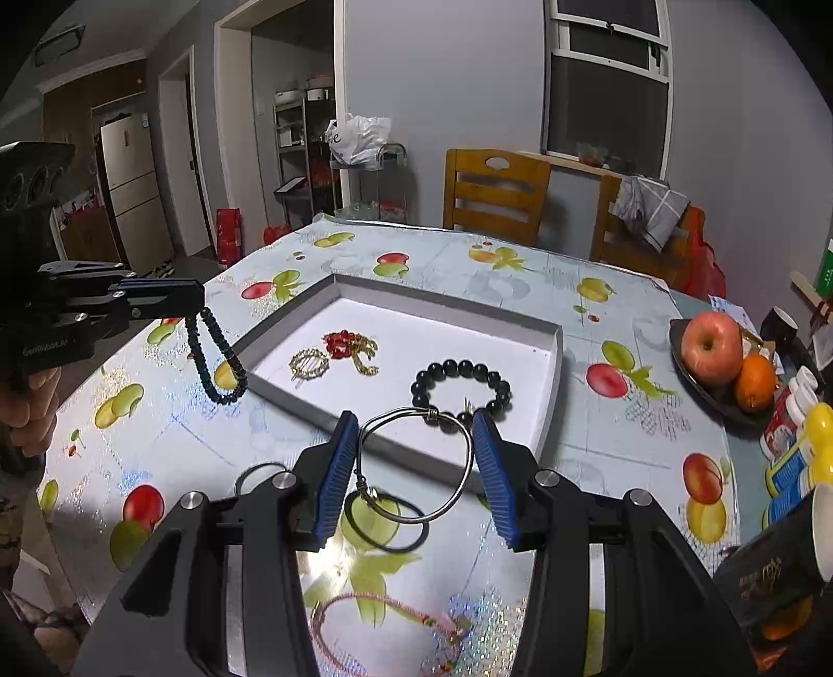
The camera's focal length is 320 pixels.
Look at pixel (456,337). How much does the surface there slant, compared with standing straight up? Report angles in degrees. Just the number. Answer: 87
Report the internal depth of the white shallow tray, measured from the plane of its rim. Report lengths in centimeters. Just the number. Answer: 3
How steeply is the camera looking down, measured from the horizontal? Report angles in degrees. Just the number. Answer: 38
